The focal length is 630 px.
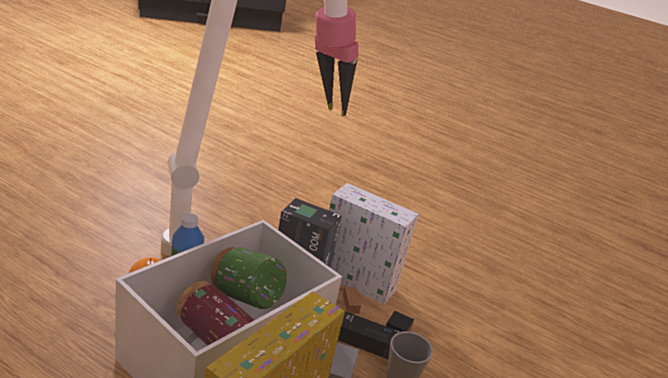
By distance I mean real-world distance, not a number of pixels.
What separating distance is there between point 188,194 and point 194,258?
0.214 m

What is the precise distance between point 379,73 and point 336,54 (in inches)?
54.04

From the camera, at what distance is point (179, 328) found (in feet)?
3.663

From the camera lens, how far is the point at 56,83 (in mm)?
1896

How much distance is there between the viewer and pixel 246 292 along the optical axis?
1.020m

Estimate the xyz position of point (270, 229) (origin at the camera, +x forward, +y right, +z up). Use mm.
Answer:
(1144, -116, -75)

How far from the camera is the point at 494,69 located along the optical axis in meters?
2.840

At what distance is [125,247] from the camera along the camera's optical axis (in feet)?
4.234

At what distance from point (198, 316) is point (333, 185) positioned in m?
0.723

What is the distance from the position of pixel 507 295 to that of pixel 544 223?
39.0 cm

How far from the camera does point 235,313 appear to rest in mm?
1001

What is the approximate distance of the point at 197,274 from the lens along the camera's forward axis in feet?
3.552

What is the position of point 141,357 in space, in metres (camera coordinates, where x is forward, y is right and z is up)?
(0.966, -0.296, -0.260)

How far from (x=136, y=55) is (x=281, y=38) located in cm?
68.3

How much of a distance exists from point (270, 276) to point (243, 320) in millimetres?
89

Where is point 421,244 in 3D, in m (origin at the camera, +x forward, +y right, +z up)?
(1.496, 0.208, -0.133)

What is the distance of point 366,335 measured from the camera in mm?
1138

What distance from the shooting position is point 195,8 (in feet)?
8.507
